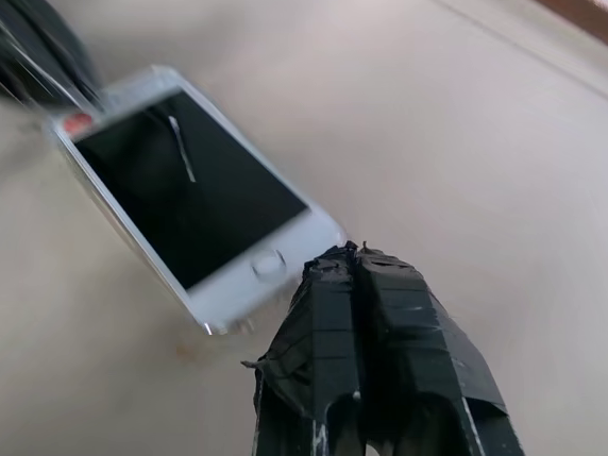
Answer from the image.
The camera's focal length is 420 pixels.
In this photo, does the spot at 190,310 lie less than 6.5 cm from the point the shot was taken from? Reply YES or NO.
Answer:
NO
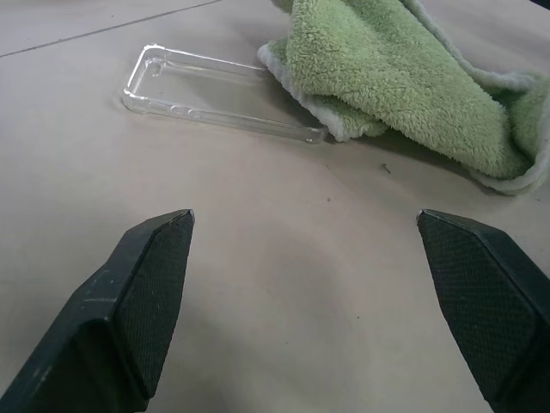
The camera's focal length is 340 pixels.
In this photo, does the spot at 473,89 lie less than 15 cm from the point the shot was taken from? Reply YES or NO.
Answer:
NO
